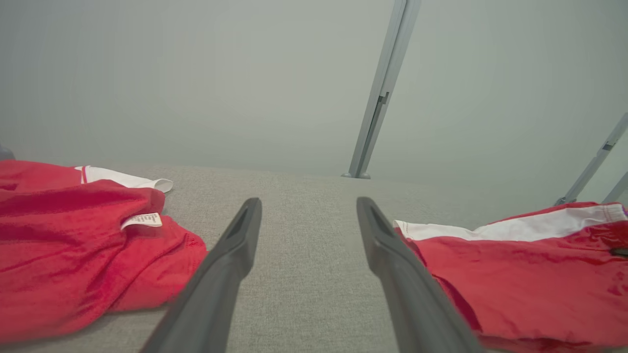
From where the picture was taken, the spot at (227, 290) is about 6.9 centimetres away.
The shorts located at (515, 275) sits 24.8 centimetres from the camera.
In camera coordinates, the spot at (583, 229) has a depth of 30.0 centimetres.
